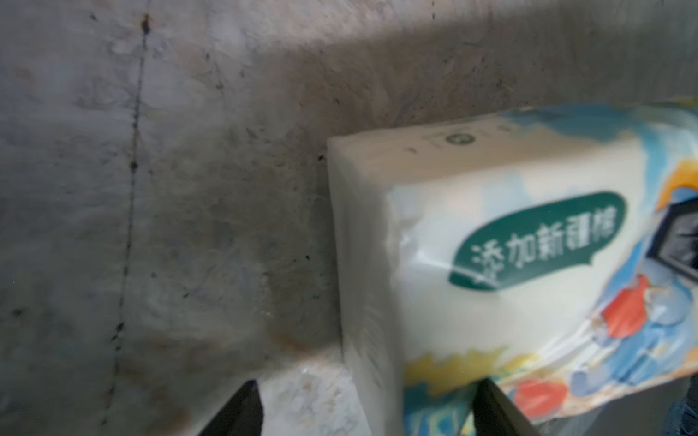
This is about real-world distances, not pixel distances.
How far is it from the spot at pixel (14, 251) over to the spot at pixel (524, 135)? Tell me briefly.
Somewhere around 13.1 centimeters.
What's the spatial distance between the spot at pixel (662, 300) and the spot at pixel (564, 277)? Tell me briefly.
4.9 centimeters or so.
The spot at pixel (55, 158) — depth? Tell me briefly.
7.6 centimeters.
